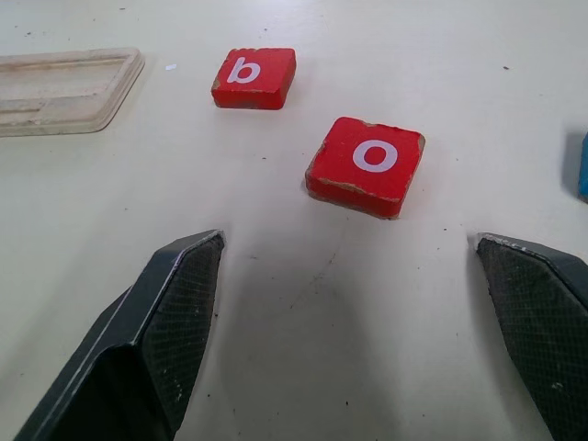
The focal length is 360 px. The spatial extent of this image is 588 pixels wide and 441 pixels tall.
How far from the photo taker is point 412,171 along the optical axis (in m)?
0.108

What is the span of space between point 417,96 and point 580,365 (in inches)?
4.31

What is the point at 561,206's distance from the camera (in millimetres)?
109

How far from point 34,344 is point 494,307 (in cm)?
12.7

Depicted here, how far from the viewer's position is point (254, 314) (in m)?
0.100

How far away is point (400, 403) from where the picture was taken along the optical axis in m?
0.085

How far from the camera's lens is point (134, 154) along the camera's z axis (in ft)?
0.473

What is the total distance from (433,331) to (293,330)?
36mm

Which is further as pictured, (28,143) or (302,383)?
(28,143)

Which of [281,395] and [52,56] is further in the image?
[52,56]

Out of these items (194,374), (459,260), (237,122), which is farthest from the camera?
(237,122)

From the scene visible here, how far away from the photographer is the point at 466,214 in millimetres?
112

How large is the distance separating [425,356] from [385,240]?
35 millimetres

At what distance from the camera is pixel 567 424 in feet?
0.224

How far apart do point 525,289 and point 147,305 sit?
7.6 cm

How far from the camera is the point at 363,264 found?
10.6cm

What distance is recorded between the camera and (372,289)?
3.99 inches

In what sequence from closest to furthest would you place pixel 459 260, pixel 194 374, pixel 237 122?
pixel 194 374 → pixel 459 260 → pixel 237 122

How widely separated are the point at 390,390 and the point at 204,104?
13.1 cm

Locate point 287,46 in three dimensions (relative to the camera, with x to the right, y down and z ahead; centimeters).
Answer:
(-0.1, -8.5, 17.6)

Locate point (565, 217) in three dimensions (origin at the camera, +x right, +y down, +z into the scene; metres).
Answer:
(0.083, -0.001, 0.107)

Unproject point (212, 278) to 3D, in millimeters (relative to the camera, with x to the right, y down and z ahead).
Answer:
(-18, 14, 88)
